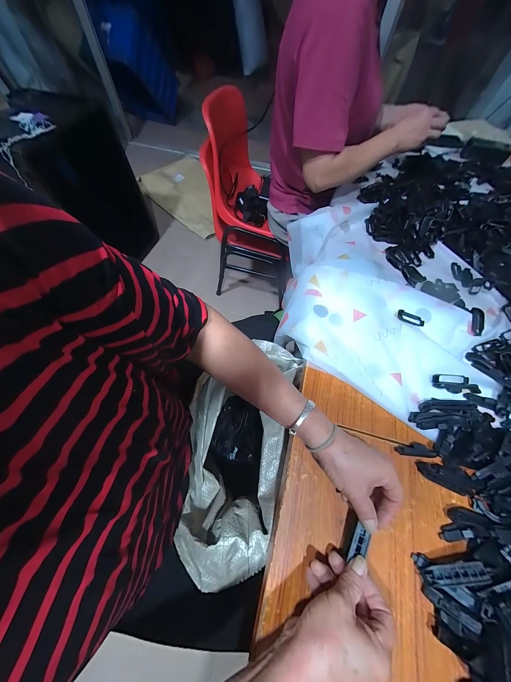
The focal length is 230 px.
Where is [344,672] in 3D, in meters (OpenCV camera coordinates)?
(0.077, 0.285, 0.196)

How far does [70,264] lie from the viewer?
0.541 feet

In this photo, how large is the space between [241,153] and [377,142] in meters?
0.589

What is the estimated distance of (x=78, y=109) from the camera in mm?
954

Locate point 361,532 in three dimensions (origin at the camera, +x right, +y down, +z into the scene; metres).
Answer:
(0.132, 0.238, 0.284)

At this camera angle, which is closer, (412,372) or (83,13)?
(412,372)

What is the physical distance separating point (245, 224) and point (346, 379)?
0.699m

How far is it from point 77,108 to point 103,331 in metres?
1.374

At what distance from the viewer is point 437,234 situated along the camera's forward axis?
556 mm

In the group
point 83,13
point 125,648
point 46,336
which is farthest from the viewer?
point 83,13

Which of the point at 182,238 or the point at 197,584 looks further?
the point at 182,238

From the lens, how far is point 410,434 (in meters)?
0.367

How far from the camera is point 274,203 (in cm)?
76.5

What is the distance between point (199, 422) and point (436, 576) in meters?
0.383

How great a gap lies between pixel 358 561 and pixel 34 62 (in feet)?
9.795

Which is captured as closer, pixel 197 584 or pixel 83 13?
pixel 197 584

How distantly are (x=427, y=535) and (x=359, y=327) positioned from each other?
31.4cm

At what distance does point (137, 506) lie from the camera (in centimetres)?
22.3

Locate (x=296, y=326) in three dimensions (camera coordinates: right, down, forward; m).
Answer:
(0.082, -0.029, 0.451)

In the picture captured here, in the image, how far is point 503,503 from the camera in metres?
0.295

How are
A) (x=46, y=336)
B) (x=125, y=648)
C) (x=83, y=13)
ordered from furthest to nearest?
(x=83, y=13) → (x=125, y=648) → (x=46, y=336)

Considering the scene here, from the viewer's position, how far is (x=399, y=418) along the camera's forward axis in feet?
1.214

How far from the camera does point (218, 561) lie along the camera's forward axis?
0.313 m
